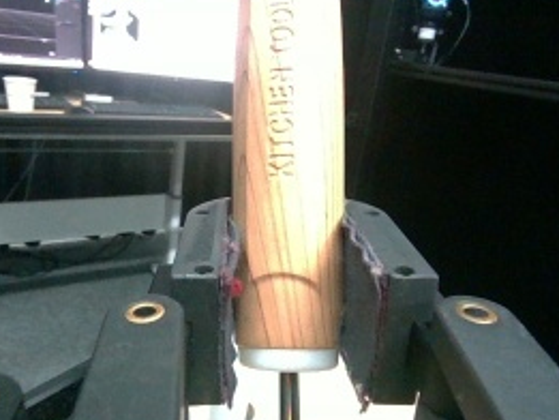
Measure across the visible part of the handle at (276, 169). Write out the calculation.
Real size ≈ 2.3 cm
Edge pixels: (234, 169), (343, 169)
Size in the image = 343 - 234 = 109 px
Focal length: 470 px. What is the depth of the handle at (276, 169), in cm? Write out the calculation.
Depth = focal length · real size / size in the image = 470 · 2.3 / 109 = 9.9 cm
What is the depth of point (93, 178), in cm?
187.7
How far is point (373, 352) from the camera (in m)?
0.08
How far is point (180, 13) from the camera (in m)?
1.46
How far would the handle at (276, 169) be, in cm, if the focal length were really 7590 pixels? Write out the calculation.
Depth = focal length · real size / size in the image = 7590 · 2.3 / 109 = 160.2 cm
